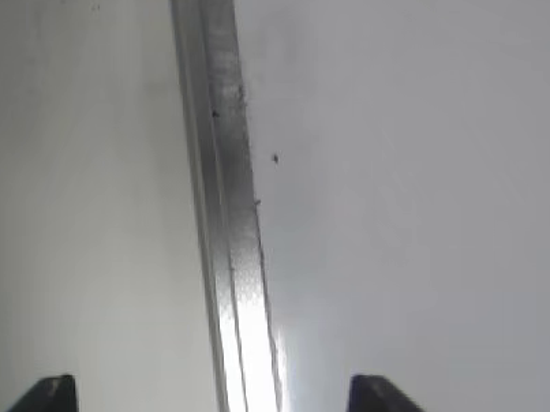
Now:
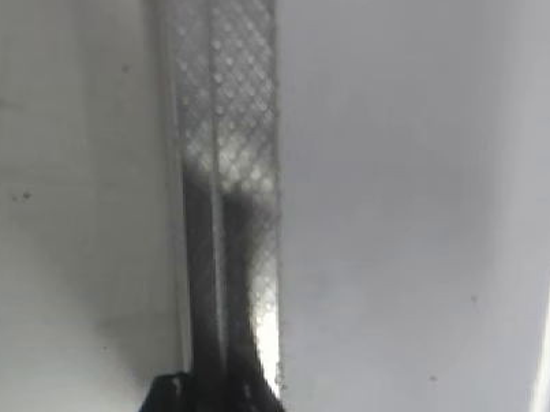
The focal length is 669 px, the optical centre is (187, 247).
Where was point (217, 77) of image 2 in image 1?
out of view
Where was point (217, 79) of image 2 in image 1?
out of view
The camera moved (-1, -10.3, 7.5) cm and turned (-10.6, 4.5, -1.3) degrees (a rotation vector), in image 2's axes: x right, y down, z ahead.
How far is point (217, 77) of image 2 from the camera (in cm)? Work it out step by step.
In image 1: out of view, so can't triangulate
Estimated depth ≈ 9.8 cm
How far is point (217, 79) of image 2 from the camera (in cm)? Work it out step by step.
In image 1: out of view, so can't triangulate
Estimated depth ≈ 9.8 cm
